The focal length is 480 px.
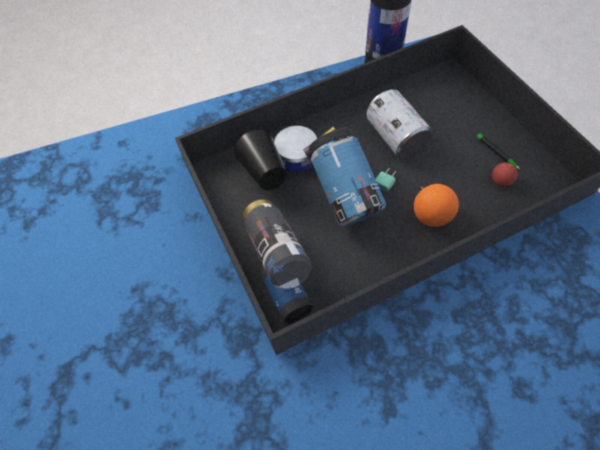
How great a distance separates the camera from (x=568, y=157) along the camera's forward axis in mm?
822

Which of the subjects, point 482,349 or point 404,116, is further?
point 404,116

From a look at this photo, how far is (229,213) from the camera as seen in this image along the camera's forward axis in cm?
82.5

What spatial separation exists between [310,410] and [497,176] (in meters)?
0.487

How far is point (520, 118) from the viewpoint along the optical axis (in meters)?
0.888

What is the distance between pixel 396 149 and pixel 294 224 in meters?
0.221

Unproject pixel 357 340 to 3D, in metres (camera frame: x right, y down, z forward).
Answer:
(0.085, 0.171, 0.704)

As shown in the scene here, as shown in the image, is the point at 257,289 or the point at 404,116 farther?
the point at 404,116

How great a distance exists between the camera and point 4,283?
2.564 ft

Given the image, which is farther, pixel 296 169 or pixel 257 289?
pixel 296 169

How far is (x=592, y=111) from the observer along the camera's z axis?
2.141m

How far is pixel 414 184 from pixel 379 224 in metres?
0.106

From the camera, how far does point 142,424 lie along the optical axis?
659 mm

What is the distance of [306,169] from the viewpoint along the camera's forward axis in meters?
0.859

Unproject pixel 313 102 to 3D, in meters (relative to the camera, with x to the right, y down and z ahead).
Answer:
(0.025, -0.233, 0.906)

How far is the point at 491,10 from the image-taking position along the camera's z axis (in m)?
2.529

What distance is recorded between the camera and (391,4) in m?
0.843

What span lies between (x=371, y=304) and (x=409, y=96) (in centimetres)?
45.1

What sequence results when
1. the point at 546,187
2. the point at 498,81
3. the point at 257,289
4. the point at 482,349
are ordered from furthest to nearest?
the point at 498,81 → the point at 546,187 → the point at 257,289 → the point at 482,349

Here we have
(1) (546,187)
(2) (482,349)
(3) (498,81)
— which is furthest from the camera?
(3) (498,81)

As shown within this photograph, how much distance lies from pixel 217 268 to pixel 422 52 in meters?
0.580

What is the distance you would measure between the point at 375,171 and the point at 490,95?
0.972 ft

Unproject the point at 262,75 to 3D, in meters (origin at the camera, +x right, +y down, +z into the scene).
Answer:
(-0.188, -0.742, 2.365)
